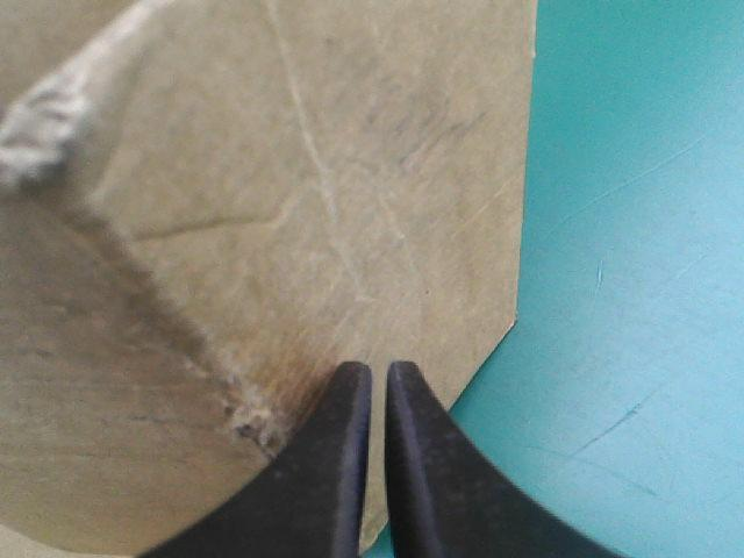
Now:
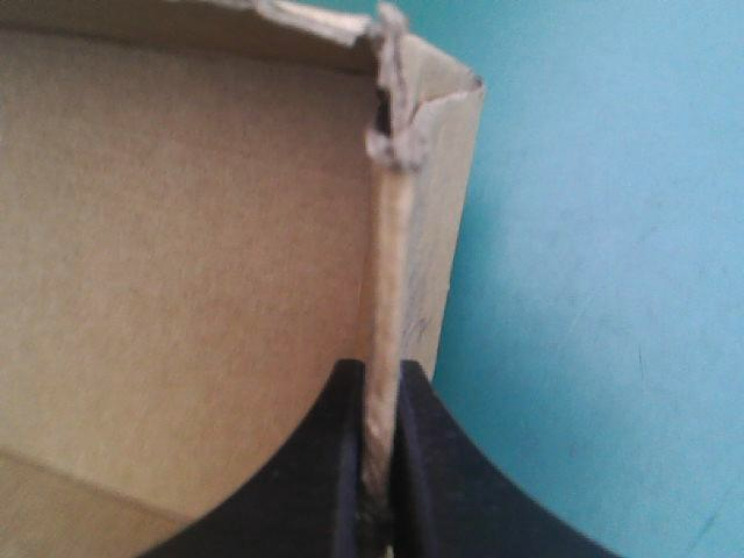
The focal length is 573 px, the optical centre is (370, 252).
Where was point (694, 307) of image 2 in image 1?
[648, 247]
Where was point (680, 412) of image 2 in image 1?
[614, 328]
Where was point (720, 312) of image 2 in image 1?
[670, 254]
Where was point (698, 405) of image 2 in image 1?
[632, 325]
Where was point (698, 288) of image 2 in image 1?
[655, 233]
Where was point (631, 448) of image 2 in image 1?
[562, 351]
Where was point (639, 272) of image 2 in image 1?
[607, 214]
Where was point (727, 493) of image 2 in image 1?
[642, 404]
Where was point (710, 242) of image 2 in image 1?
[675, 199]
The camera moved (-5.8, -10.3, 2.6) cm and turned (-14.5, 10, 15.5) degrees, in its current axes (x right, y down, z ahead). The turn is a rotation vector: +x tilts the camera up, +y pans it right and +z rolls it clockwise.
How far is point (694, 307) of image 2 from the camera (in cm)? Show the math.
Match in image 1: (648, 247)
Lens distortion: small
With the camera's turn undone = (648, 247) rotated by (14.5, -10, -15.5) degrees = (514, 44)
Disparity in y = 44 − 307 = -263 px
Pixels from centre = 44 − 252 = -208 px
Depth = (focal length × move down − pixels from centre × move ahead) ÷ disparity = (573 × (-10.3) − (-208) × 2.6) ÷ (-263) = (-5901.9 − (-540.8)) ÷ (-263) = -5361.1 ÷ (-263) = 20.4 cm
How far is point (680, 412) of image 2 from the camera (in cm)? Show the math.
Match in image 1: (614, 328)
Lens distortion: small
With the camera's turn undone = (614, 328) rotated by (14.5, -10, -15.5) degrees = (497, 131)
Disparity in y = 131 − 412 = -281 px
Pixels from centre = 131 − 252 = -121 px
Depth = (focal length × move down − pixels from centre × move ahead) ÷ disparity = (573 × (-10.3) − (-121) × 2.6) ÷ (-281) = (-5901.9 − (-314.6)) ÷ (-281) = -5587.3 ÷ (-281) = 19.9 cm
